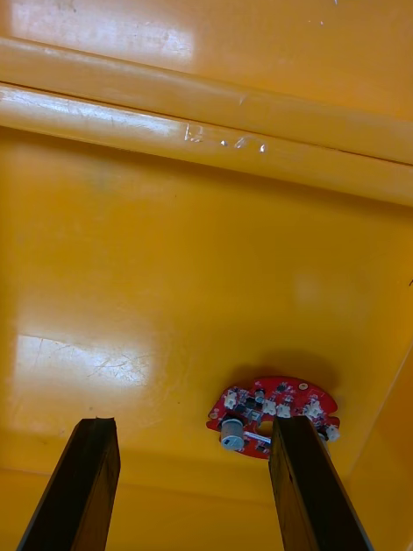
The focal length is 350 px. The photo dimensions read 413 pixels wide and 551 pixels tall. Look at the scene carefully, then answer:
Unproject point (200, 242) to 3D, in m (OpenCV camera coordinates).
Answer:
(-0.004, -0.021, 0.211)

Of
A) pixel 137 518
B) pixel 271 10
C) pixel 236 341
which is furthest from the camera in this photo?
pixel 137 518

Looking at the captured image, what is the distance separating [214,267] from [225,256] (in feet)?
0.034

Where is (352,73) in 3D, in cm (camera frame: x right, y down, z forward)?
(7.7, -10.7, 17.9)

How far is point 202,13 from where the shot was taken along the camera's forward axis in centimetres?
16.8

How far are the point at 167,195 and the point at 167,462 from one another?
0.213 m

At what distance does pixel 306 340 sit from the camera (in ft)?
0.784

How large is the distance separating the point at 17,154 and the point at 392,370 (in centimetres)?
28.3

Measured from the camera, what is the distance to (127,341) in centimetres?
23.7

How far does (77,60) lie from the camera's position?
0.122 meters

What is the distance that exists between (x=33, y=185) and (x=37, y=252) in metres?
0.042

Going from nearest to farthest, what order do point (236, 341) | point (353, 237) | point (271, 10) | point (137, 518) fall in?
point (271, 10)
point (353, 237)
point (236, 341)
point (137, 518)

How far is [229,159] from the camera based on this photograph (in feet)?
0.443

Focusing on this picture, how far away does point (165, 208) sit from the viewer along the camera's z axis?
0.667ft

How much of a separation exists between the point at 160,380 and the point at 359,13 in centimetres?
24.8

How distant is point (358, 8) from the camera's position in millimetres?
169

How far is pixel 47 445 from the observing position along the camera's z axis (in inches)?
10.75

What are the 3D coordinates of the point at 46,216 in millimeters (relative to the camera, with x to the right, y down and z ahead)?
(-97, -36, 204)

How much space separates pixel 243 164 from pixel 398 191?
0.210ft

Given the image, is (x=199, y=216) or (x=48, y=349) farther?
(x=48, y=349)

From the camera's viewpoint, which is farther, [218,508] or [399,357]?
[218,508]

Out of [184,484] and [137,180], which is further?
[184,484]

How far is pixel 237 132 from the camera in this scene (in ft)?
0.430
